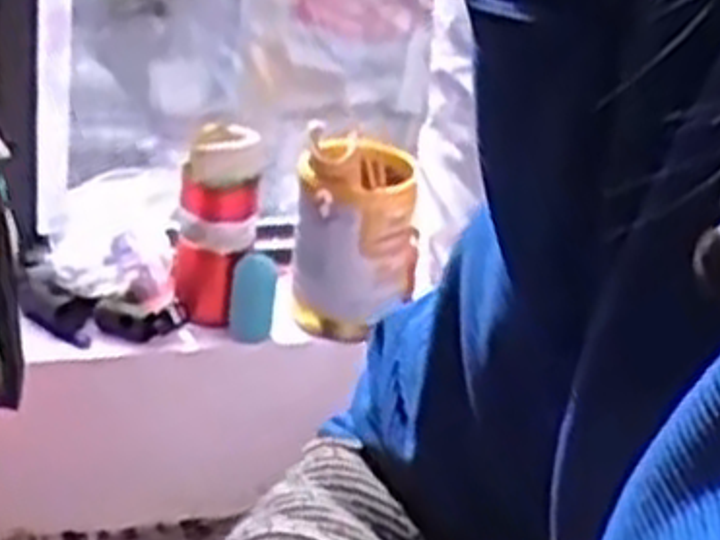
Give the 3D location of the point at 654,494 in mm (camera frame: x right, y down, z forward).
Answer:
(44, 33, 212)

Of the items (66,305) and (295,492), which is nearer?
(295,492)

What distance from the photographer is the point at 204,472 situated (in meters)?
1.56

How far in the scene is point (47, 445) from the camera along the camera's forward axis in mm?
1420

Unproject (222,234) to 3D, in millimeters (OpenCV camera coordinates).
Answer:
(-142, -37, 1472)

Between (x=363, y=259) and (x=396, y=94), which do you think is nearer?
(x=363, y=259)

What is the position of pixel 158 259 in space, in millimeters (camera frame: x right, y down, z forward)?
(-215, -11, 1524)

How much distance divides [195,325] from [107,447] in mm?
154

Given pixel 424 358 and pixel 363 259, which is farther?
pixel 363 259

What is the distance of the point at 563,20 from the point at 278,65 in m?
1.57

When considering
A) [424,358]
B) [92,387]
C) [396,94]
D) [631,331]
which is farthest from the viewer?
[396,94]

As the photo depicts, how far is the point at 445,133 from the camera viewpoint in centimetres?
116.7

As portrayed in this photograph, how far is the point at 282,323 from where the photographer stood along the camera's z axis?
1519mm

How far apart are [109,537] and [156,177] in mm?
384

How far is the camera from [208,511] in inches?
62.40

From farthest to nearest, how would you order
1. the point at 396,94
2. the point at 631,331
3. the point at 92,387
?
1. the point at 396,94
2. the point at 92,387
3. the point at 631,331

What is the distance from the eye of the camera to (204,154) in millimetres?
1500

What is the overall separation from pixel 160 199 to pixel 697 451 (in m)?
1.33

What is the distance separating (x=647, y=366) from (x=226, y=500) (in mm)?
1406

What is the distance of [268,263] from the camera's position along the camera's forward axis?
1.53 m

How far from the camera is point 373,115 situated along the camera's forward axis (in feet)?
6.55

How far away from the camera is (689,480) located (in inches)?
8.16

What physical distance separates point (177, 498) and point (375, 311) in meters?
0.29
